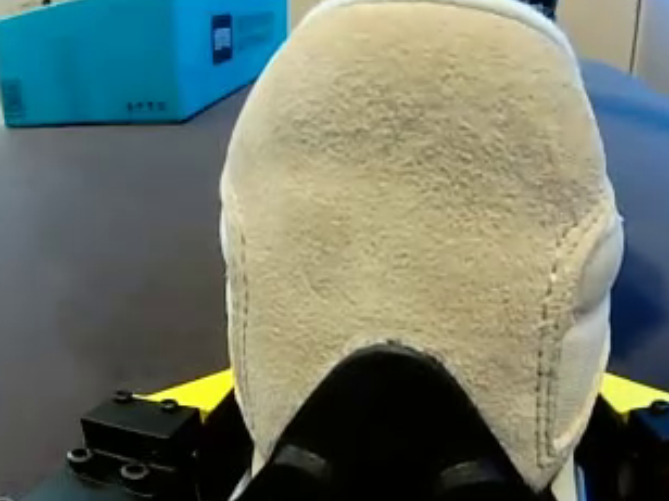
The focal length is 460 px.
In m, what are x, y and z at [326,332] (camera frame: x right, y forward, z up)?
(-0.001, 0.076, -0.014)

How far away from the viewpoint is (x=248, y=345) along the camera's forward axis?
0.276 feet

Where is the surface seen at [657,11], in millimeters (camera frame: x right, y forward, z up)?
(1444, 1502, 1082)

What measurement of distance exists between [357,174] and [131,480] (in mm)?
69

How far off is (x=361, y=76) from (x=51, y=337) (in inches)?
7.02

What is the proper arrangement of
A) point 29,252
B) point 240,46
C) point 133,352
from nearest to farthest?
point 133,352, point 29,252, point 240,46

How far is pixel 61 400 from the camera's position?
142mm

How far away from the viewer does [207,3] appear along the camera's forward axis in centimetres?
42.5

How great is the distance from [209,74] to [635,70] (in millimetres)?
2070

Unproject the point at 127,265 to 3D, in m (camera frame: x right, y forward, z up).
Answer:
(-0.107, 0.218, -0.010)

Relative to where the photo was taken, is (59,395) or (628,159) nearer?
(59,395)

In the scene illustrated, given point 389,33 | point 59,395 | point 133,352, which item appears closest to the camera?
point 389,33

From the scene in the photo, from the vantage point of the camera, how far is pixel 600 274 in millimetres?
70

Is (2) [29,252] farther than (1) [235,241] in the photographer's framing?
Yes

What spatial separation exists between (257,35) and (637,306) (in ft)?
1.883

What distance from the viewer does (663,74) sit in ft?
5.369

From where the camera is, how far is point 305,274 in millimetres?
77

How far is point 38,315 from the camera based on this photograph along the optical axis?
0.182 meters

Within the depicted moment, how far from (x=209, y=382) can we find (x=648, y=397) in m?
0.106

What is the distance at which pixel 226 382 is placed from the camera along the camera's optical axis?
0.364ft

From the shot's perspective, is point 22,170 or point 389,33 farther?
point 22,170

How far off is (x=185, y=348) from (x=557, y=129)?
0.495ft

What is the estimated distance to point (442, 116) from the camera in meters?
0.066
